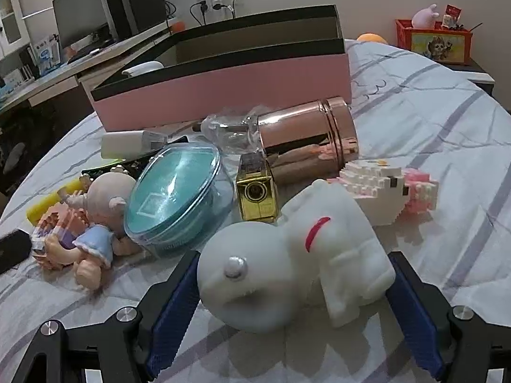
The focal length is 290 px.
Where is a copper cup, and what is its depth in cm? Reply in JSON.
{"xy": [307, 141], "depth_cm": 15.6}
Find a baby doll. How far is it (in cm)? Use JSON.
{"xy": [104, 239], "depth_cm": 13.8}
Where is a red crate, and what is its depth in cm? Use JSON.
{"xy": [441, 45], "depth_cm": 103.1}
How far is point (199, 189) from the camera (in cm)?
14.5
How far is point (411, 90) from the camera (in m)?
0.247
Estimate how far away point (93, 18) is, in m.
1.149
